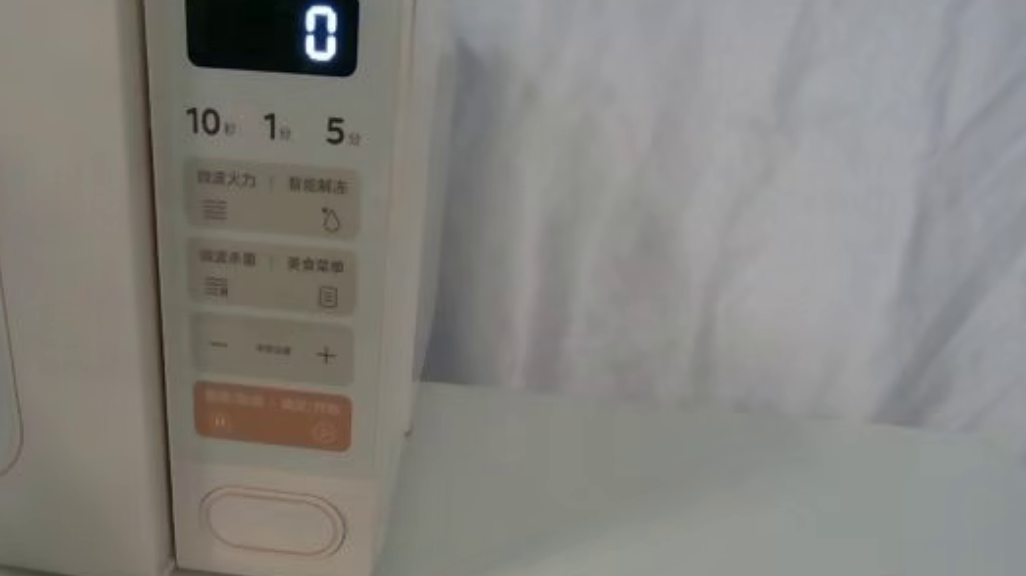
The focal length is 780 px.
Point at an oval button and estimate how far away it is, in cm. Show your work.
Position in the image: (246, 518)
Edges: (202, 513), (344, 530)
Size in the image = sqrt((344 - 202)^2 + (530 - 513)^2) = 143 px
Real size ≈ 5.6 cm
Depth = focal length * real size / size in the image = 780 * 5.6 / 143 = 30.5 cm
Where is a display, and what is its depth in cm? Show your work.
Position in the image: (257, 28)
Edges: (187, 24), (355, 33)
Size in the image = sqrt((355 - 187)^2 + (33 - 24)^2) = 168 px
Real size ≈ 5.1 cm
Depth = focal length * real size / size in the image = 780 * 5.1 / 168 = 23.7 cm
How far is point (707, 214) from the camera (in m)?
0.561
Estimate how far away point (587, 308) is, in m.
0.598
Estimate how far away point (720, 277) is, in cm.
57.7
